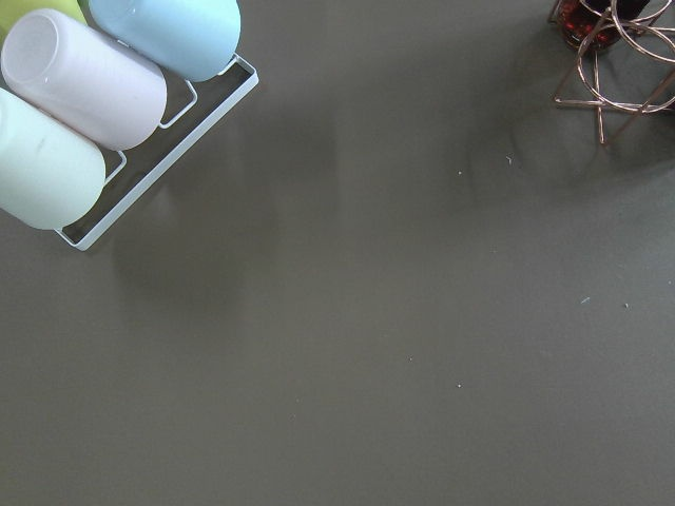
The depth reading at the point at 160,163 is 17.1 inches.
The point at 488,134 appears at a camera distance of 17.6 inches.
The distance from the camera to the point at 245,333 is 15.9 inches.
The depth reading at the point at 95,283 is 16.5 inches.
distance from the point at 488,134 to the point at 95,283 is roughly 14.6 inches
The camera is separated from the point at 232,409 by 15.2 inches.
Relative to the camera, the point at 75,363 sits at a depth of 15.8 inches.
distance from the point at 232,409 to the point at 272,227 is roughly 6.1 inches
